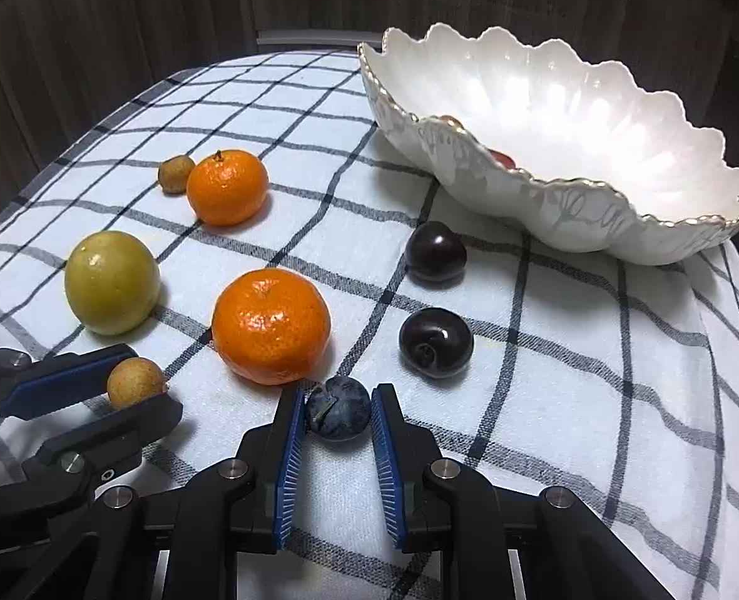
**Estimate depth: pixel column 612, row 401. In centimetres, please. A rough figure will do.**
Approximately 14 centimetres

**Estimate depth: pixel column 213, row 95. In centimetres, please. A rough figure will do.**
Approximately 32 centimetres

**Estimate depth: pixel column 621, row 457. In centimetres, please. A rough figure will do.**
Approximately 12 centimetres

**Estimate depth: pixel column 642, row 274. In centimetres, please. A rough figure will do.**
Approximately 18 centimetres

**Estimate depth: pixel column 171, row 147. In centimetres, please. A rough figure will do.**
Approximately 26 centimetres

**Estimate depth: pixel column 192, row 483. In centimetres, please. A rough figure will do.**
Approximately 7 centimetres

**How far from the camera would you say pixel column 343, row 327 is? In centimetres, please. A rough figure will do.**
Approximately 16 centimetres

**How far does pixel column 612, row 401 sit from pixel column 343, row 327? In centimetres, please. A rough figure will do.**
Approximately 12 centimetres

